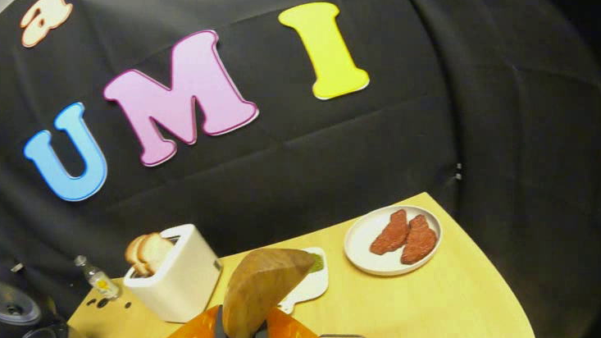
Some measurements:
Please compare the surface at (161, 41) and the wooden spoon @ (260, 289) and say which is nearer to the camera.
the wooden spoon @ (260, 289)
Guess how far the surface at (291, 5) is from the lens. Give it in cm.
59.1 centimeters
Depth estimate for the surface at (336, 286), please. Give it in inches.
17.8 inches
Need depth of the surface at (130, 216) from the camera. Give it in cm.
68.6 centimeters
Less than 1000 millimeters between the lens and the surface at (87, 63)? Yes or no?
yes
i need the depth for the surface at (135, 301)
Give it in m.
0.535 meters
